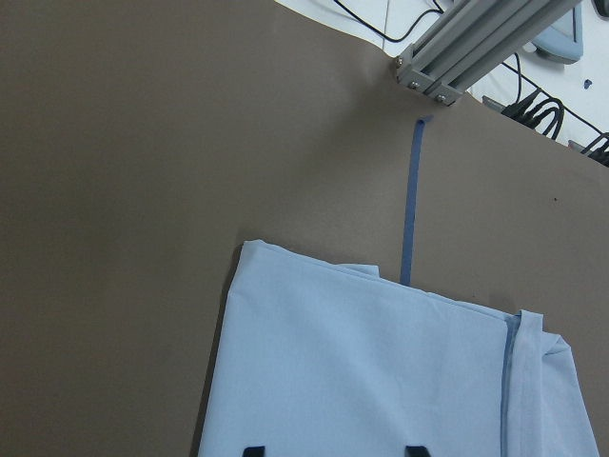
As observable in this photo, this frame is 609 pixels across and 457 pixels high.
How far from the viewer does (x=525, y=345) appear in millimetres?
402

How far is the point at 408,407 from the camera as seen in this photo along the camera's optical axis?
335 mm

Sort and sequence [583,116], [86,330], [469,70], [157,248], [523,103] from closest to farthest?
[86,330] < [157,248] < [469,70] < [523,103] < [583,116]

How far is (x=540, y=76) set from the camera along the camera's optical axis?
2.346ft

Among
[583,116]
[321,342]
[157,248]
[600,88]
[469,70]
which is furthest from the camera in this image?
[600,88]

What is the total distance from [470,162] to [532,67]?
394 millimetres

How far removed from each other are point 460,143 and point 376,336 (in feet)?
0.724

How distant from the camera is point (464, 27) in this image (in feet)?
1.157

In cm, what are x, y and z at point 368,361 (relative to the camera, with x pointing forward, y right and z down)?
(33.3, 4.8, 9.8)

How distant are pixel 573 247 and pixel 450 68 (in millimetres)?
237

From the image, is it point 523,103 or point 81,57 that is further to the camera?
point 523,103

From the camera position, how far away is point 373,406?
32.4 centimetres

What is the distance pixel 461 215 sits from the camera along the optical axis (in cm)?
41.5

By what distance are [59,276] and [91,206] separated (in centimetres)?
4.8

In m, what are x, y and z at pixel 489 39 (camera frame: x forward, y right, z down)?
(0.358, 0.150, -0.155)

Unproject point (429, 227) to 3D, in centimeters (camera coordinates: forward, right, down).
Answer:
(39.5, 11.1, -0.4)

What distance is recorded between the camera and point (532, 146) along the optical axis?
0.490 meters

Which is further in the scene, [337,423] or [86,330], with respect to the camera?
[337,423]

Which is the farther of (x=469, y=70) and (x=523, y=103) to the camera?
(x=523, y=103)

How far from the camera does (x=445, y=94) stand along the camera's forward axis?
426mm

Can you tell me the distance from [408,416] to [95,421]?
0.709ft

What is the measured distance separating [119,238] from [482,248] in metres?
0.314

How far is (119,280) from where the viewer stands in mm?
278
